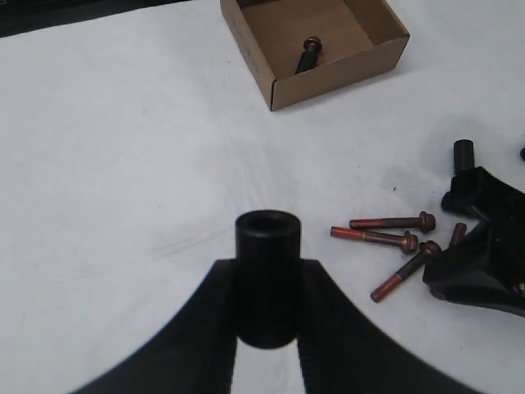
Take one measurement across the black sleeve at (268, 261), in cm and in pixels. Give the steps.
Actual span ≈ 3.7 cm
Edge pixels: (262, 348), (272, 210)
Span in pixels = √((272 − 262)² + (348 − 210)²) = 138 px
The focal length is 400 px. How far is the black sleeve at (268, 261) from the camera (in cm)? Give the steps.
Depth = focal length × actual span ÷ span in pixels = 400 × 3.7 ÷ 138 = 10.7 cm
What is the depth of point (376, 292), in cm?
32.9
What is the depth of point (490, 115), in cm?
41.2
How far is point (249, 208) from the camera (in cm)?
36.4
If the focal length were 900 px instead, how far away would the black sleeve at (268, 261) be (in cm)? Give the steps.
Depth = focal length × actual span ÷ span in pixels = 900 × 3.7 ÷ 138 = 24.1 cm
